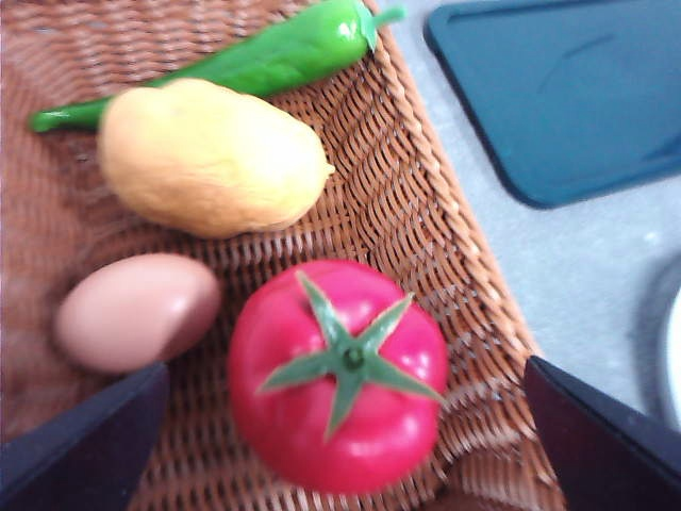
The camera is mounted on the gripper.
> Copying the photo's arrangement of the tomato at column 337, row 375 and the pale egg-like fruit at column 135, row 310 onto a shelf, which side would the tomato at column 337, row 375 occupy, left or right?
right
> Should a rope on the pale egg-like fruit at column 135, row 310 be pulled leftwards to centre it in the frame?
no
